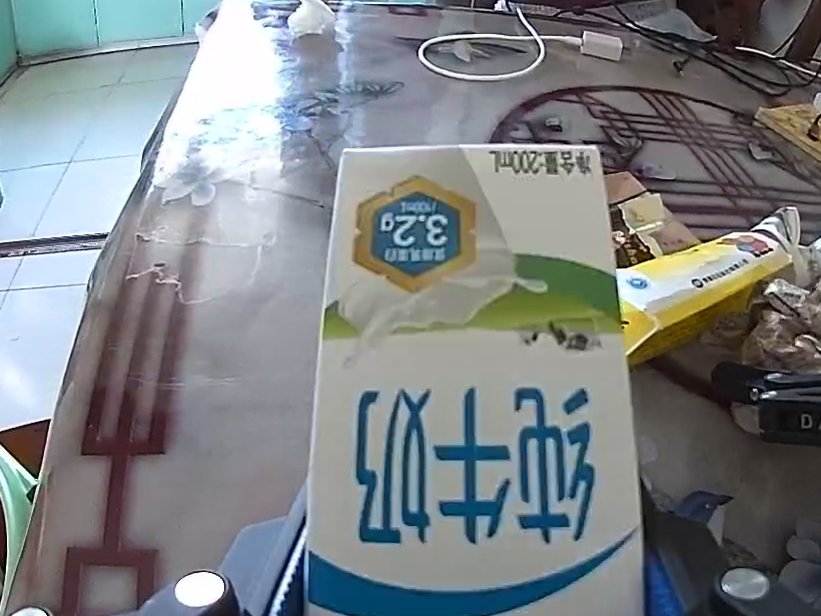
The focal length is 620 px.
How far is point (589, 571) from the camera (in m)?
0.085
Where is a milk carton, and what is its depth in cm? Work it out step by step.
Location: (471, 481)
Edges: (312, 457), (634, 452)
Size in pixels = √((634 - 312)² + (457 - 452)²) = 322 px
Real size ≈ 5.0 cm
Depth = focal length × real size / size in pixels = 620 × 5.0 / 322 = 9.6 cm
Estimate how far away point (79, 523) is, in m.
0.200
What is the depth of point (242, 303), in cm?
30.0
